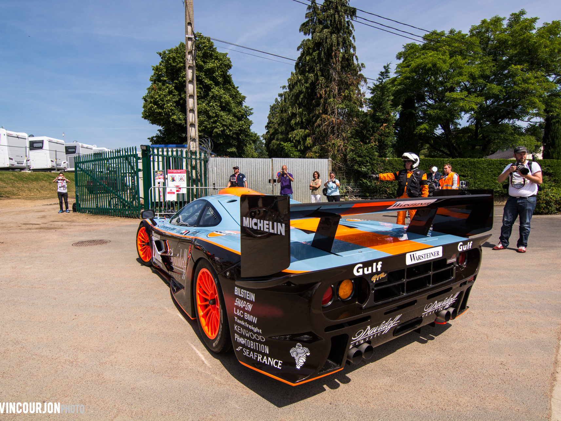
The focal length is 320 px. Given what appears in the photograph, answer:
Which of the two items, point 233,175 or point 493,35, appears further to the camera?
point 493,35

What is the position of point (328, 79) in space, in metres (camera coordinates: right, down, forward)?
(3.37, -9.20, 22.27)

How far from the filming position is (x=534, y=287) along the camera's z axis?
12.6 ft

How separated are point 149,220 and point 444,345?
3.98 meters

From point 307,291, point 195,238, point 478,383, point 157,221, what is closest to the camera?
point 307,291

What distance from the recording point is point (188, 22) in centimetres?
1050

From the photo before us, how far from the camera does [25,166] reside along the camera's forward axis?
25124 millimetres

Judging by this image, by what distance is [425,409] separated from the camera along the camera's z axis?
1.84 m

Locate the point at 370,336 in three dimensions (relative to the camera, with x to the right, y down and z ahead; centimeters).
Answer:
(55, 77, 194)

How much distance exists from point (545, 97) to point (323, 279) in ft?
95.0

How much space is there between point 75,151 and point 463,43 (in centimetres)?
3226

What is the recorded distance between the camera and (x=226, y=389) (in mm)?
2060

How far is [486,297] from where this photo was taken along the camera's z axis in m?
3.56

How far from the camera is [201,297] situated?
8.64 ft

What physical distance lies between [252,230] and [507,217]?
18.7 feet

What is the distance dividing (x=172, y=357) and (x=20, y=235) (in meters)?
7.53

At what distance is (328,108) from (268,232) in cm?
2159

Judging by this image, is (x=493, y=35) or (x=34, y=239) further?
(x=493, y=35)

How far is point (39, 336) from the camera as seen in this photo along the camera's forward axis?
9.21ft

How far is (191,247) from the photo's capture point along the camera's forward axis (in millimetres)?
2788

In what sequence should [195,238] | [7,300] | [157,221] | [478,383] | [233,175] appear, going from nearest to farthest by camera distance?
[478,383]
[195,238]
[7,300]
[157,221]
[233,175]

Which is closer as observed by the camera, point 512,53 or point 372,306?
point 372,306

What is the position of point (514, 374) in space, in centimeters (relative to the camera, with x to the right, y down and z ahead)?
(162, 114, 217)
